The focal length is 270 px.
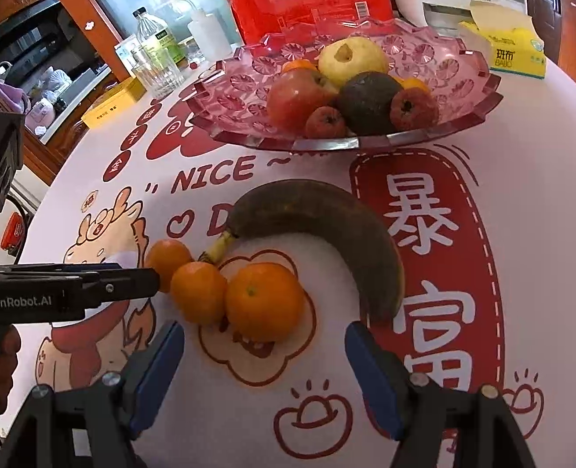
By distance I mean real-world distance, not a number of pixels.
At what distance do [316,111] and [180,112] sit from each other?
0.271 m

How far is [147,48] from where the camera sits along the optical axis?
16.98 inches

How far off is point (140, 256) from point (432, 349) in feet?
0.794

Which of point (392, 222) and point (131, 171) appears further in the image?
point (131, 171)

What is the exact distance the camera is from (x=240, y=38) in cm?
51.2

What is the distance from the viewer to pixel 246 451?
0.388 ft

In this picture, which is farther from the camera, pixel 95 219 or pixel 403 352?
pixel 95 219

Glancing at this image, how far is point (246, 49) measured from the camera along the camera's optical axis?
0.262 m

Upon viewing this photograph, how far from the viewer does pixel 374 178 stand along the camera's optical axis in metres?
0.198

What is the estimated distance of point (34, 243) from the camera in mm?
327

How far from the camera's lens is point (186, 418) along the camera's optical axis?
0.135 m

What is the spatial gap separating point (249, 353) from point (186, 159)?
0.729ft

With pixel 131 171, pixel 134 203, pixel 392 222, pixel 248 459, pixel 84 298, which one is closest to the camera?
pixel 84 298

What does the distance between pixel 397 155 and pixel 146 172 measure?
27.9 cm

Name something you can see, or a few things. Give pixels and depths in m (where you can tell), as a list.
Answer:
- blackened banana [329, 223]: 0.158 m
- counter [548, 213]

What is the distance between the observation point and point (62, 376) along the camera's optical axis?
17.1 cm

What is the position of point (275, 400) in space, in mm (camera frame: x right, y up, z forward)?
(-6, -95, 133)

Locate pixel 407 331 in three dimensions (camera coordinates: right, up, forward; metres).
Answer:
(0.070, -0.054, 0.136)
